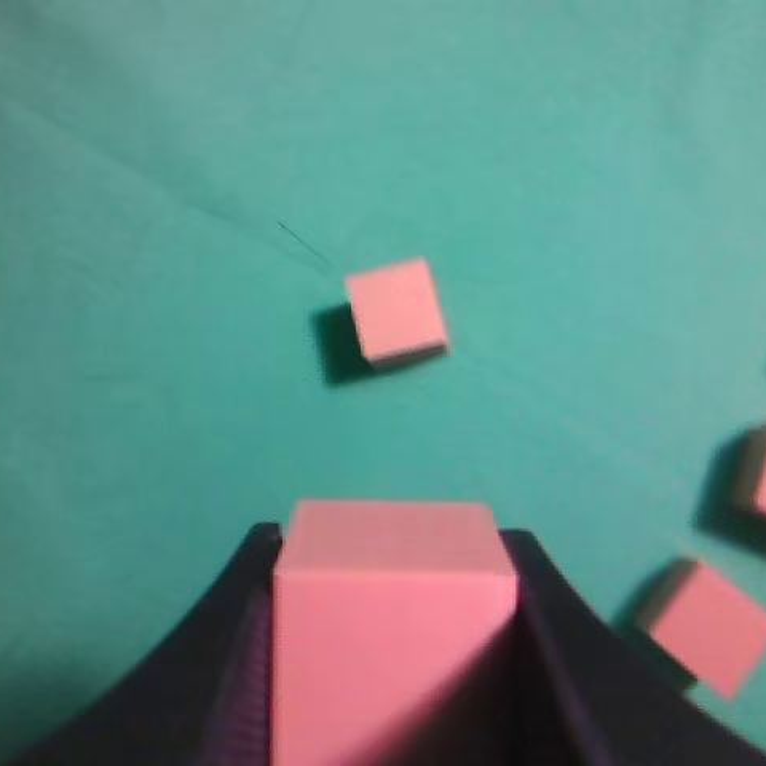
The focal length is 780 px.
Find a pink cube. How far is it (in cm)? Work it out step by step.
Pixel: (698, 615)
Edges: (680, 663), (737, 588)
Size in the image = sqrt((737 - 680)^2 + (663 - 588)^2) = 94 px
Physical size ≈ 3.0 cm
Distance = focal length * physical size / size in the image = 780 * 3.0 / 94 = 24.9 cm
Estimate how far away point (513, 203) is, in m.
0.309
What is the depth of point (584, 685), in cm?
7.7
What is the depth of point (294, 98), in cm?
32.3
